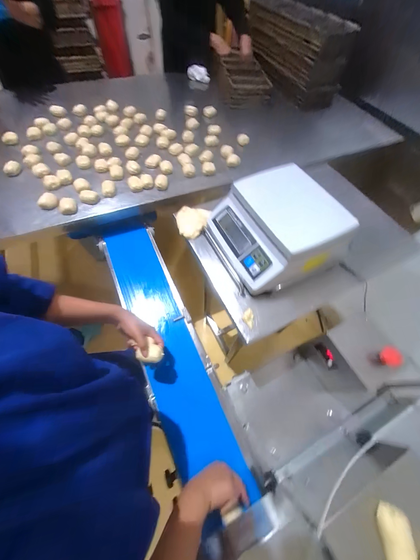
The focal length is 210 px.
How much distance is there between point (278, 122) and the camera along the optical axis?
115.3cm

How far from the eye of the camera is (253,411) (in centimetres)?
58.8

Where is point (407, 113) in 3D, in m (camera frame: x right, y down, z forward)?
(0.988, -0.830, 1.059)

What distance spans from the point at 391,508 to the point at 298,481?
0.695 ft

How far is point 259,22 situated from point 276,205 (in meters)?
1.072

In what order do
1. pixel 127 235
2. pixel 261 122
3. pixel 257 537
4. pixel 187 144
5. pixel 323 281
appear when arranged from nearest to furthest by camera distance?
pixel 257 537 → pixel 323 281 → pixel 127 235 → pixel 187 144 → pixel 261 122

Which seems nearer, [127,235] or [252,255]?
[252,255]

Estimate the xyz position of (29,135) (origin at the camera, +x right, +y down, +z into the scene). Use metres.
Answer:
(-0.757, -0.609, 0.892)

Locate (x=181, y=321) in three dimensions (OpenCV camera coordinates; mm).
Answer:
(-87, 129, 651)

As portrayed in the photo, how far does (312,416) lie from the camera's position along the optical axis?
58.2 cm

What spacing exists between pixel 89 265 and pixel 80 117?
32.67 inches

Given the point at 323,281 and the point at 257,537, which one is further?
the point at 323,281

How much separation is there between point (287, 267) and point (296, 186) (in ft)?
0.750

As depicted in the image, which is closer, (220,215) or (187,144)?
(220,215)

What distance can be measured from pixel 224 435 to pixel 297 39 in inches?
57.80

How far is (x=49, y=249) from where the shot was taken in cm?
136.7

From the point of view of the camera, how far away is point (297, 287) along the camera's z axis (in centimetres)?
73.9

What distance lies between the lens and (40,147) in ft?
2.832

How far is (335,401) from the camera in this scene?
0.594 meters

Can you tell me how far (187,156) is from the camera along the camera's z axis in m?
0.849

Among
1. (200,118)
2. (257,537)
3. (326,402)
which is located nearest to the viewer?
(257,537)

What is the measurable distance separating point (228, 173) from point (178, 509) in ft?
3.072

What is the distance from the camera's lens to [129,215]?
0.770 m
